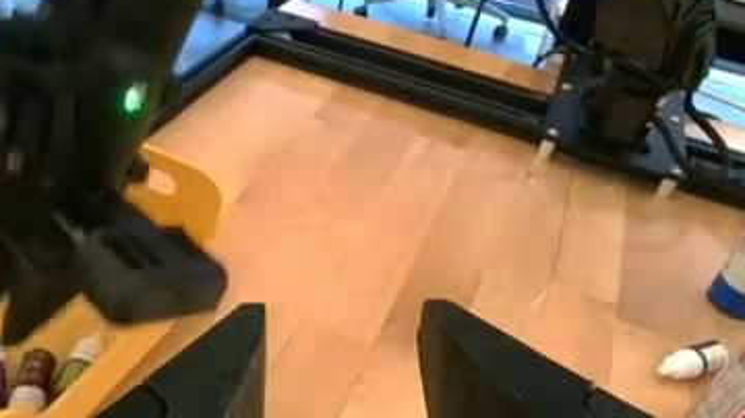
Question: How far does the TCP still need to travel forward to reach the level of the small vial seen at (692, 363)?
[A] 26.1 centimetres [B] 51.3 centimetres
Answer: A

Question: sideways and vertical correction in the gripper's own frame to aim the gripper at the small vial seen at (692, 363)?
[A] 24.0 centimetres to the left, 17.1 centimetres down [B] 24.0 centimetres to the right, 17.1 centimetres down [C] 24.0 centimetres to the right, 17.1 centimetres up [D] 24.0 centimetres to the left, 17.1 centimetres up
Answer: B

